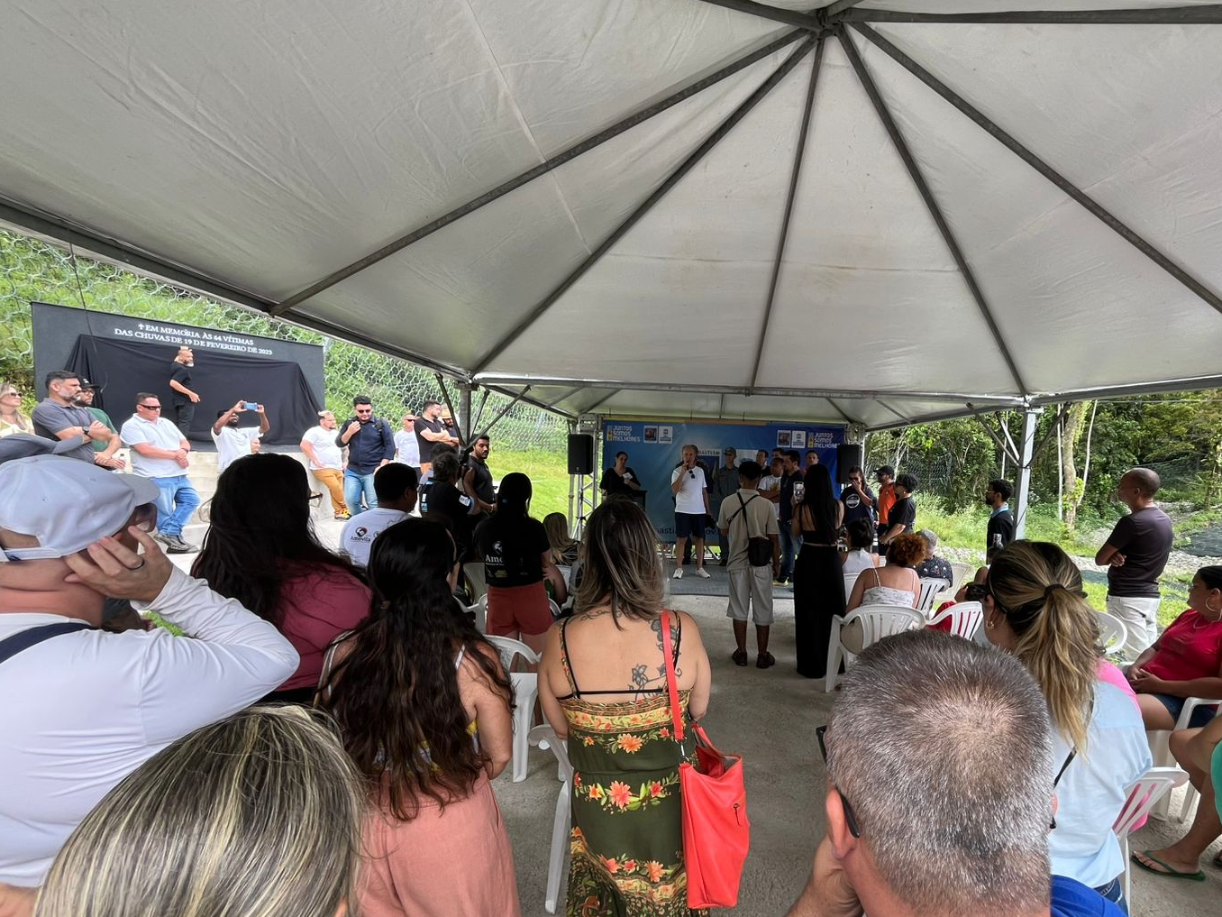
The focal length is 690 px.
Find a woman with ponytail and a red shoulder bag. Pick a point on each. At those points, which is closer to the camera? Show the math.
Woman with ponytail: pixel (1075, 704), depth: about 146.8 cm
Red shoulder bag: pixel (708, 807), depth: about 169.6 cm
Comparison: 146.8 < 169.6
Closer to the camera: woman with ponytail
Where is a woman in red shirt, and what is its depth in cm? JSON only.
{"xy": [1203, 673], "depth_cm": 276.8}
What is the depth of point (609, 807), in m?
1.74
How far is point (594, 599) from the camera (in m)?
1.79
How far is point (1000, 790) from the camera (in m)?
0.87
